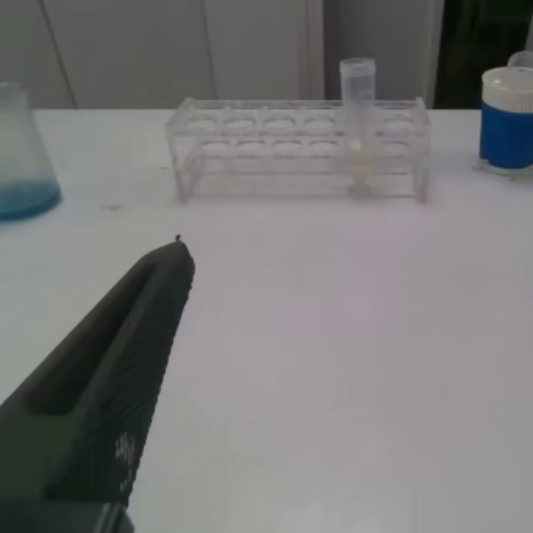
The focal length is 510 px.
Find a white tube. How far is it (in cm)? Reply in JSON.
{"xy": [358, 116], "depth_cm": 46.8}
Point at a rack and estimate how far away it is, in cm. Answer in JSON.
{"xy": [300, 149], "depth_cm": 50.2}
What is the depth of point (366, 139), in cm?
46.5
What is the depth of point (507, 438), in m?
0.287
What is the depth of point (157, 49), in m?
1.316
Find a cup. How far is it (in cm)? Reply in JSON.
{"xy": [519, 116], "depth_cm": 48.6}
